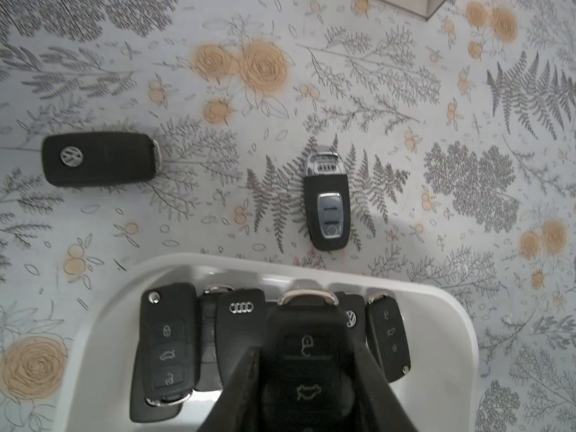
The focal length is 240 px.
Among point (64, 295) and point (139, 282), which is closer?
point (139, 282)

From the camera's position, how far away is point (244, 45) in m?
0.212

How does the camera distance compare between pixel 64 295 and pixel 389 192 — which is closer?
pixel 64 295

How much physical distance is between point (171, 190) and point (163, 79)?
8.2 cm

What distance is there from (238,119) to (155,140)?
0.215 ft

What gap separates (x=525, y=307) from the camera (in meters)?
0.256

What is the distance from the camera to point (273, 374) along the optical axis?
7.7 cm

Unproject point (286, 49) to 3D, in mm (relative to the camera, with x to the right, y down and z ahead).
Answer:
(-1, -139, 219)

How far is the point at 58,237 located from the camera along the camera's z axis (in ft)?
0.594

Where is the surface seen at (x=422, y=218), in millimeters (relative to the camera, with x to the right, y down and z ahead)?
(136, 3, 237)

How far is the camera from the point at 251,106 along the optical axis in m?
0.210

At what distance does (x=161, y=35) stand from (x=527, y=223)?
0.406 m

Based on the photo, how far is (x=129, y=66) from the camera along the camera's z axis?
0.194m

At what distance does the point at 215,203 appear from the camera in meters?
0.201

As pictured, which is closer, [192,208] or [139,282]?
[139,282]

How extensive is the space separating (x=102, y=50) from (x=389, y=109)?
0.243m

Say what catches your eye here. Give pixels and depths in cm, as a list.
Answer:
- Audi fob [326, 209]: 20.3 cm
- black key [304, 321]: 8.3 cm
- box [454, 325]: 17.6 cm
- VW fob [99, 158]: 17.4 cm
- counter [477, 112]: 25.7 cm

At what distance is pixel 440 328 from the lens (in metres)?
0.192
